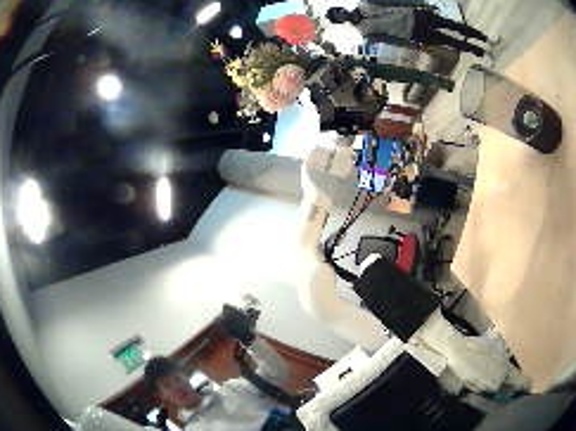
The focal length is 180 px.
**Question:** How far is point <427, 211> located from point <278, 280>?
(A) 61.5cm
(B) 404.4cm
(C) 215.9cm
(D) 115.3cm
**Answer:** C

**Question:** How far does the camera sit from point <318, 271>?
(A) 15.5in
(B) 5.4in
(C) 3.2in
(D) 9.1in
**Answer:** A

